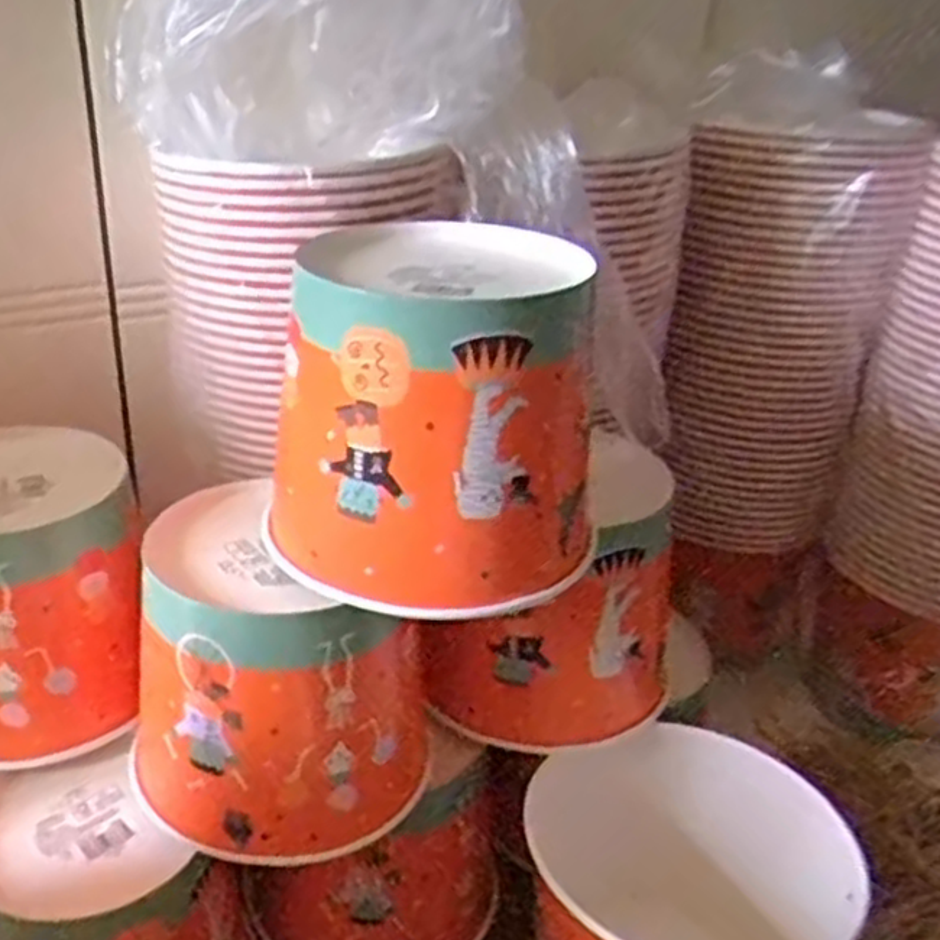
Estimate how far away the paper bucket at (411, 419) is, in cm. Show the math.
Endpoints: (432, 220), (432, 618)
Real span: about 18.1 cm
Apparent span = 618 - 220 = 398 px
Focal length: about 970 px
Depth = focal length * real span / apparent span = 970 * 18.1 / 398 = 44.1 cm
